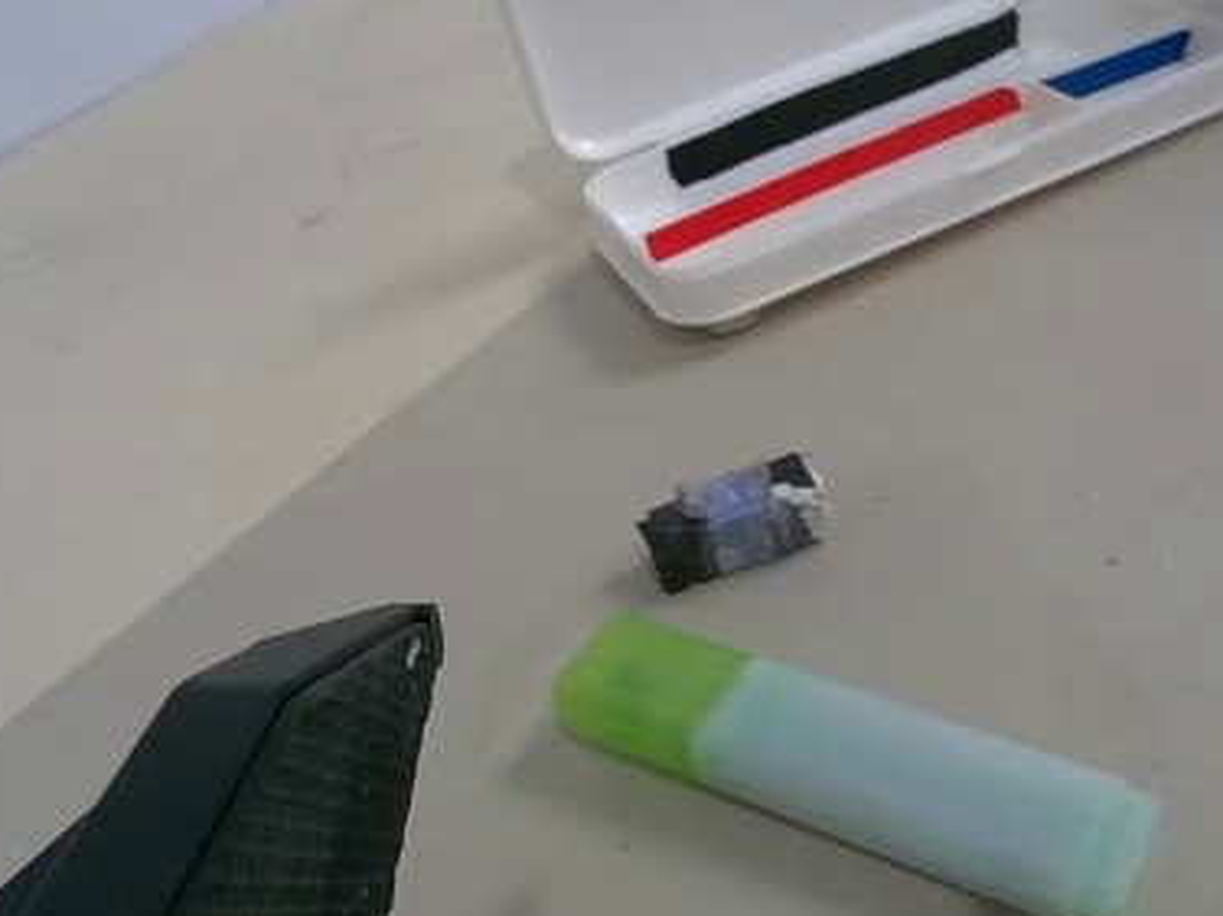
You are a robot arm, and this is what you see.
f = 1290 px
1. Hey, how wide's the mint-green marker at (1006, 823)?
about 2.3 centimeters
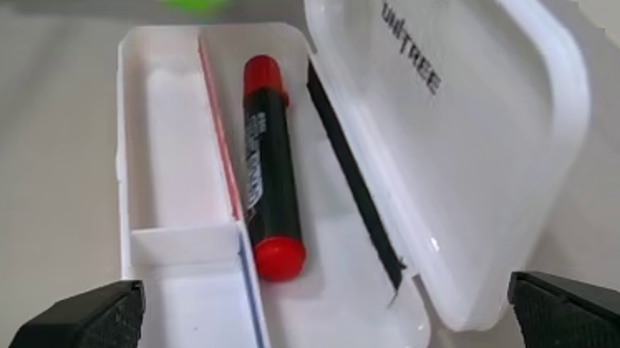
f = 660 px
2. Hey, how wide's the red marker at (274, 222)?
about 1.6 centimeters
